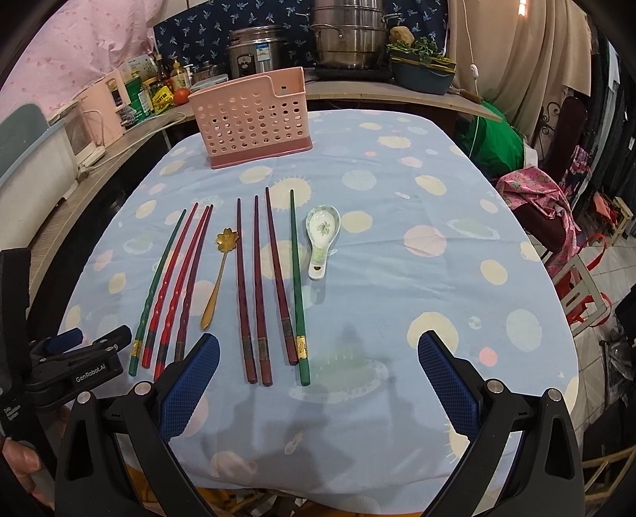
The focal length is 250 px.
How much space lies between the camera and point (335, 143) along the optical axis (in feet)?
1.29

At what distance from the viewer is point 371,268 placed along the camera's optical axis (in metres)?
0.23

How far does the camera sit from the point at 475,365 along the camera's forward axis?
16.3 cm

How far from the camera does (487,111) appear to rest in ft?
1.84

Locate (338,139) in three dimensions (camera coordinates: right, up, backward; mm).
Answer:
(34, 232, -403)

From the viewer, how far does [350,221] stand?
0.27 metres

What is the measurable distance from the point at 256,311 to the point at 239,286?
0.03 meters

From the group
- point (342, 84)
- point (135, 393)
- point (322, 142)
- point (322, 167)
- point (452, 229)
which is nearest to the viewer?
point (135, 393)

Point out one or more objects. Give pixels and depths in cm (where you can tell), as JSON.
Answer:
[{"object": "steel pot", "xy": [350, 35]}, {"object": "rice cooker", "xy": [258, 52]}, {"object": "green bag", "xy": [496, 143], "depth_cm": 66.7}, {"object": "white ceramic spoon", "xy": [322, 238], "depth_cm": 25.6}, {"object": "tomato", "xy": [181, 95], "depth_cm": 67.6}]

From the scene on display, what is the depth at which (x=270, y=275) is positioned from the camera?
0.23 metres

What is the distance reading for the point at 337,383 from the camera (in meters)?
0.17

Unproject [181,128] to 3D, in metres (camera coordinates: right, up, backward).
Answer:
(-0.496, 0.498, -0.679)

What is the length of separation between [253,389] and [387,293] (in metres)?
0.14

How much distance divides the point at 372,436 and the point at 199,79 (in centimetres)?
130.0

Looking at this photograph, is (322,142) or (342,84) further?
(342,84)

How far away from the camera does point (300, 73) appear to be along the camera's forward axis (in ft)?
1.02

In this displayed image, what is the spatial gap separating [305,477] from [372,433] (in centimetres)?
5.8

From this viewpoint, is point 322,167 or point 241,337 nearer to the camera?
point 241,337
